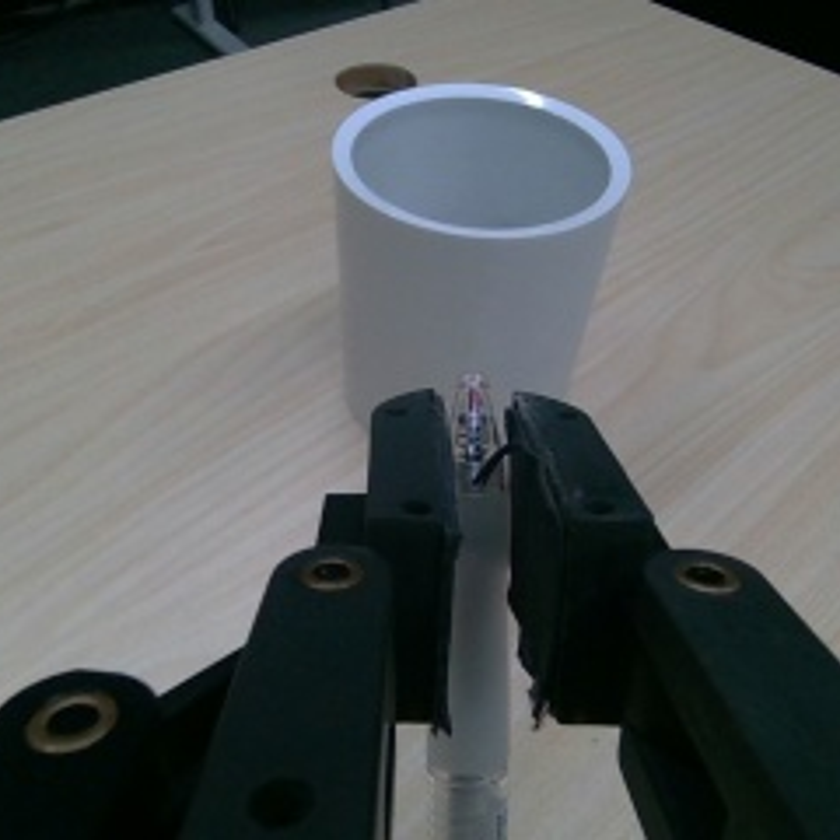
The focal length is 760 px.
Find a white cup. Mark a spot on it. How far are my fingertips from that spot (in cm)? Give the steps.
Where the fingertips would meet: pixel (474, 471), depth ≈ 11.4 cm
White cup: pixel (484, 173), depth ≈ 26.2 cm
Forward = object depth - fingertip depth = 26.2 - 11.4 = 14.8 cm
Right of the fingertips ≈ 1.6 cm
Down from the fingertips ≈ -9.3 cm
Distance = sqrt(forward^2 + right^2 + down^2) = sqrt(14.8^2 + 1.6^2 + (-9.3)^2) = 17.6 cm
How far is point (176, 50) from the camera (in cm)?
197.7
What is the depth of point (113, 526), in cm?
24.2
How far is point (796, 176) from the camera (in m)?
0.405
